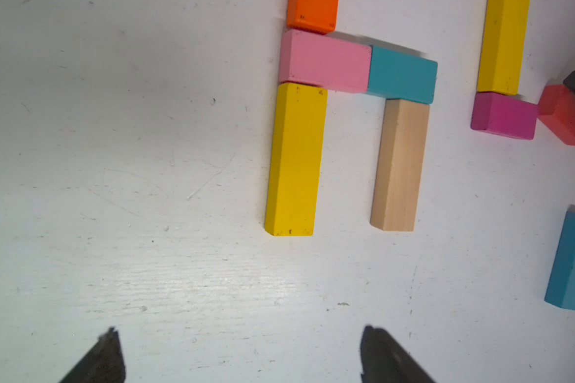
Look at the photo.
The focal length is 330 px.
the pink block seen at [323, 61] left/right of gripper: right
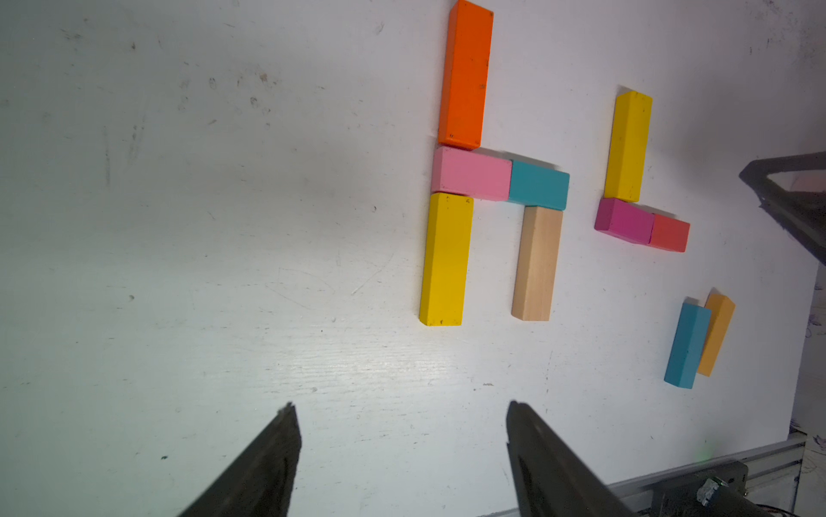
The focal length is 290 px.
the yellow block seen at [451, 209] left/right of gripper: right
